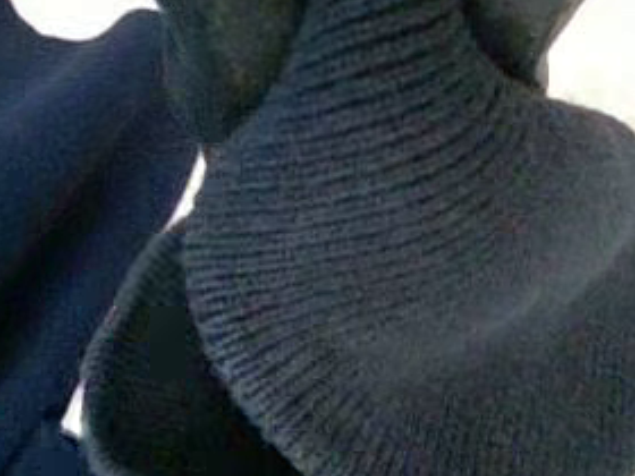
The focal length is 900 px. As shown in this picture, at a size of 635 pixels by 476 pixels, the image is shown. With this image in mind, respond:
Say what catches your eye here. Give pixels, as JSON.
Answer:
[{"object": "dark knitted garment", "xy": [445, 266]}]

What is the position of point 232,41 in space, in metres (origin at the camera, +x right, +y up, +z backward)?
(-0.006, 0.013, -0.061)

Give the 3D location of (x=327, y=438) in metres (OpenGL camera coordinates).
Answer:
(0.001, -0.015, -0.069)

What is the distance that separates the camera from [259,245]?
6.3 cm

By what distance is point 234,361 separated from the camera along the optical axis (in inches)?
2.56

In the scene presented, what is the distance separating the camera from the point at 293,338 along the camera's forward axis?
6.6 centimetres

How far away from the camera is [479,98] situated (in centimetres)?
6.3

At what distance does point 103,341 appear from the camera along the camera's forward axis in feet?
0.28

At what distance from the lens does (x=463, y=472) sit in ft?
0.27

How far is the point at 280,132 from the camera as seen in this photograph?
6.0cm

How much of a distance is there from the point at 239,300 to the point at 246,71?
1.6 cm

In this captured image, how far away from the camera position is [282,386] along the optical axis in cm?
6.6
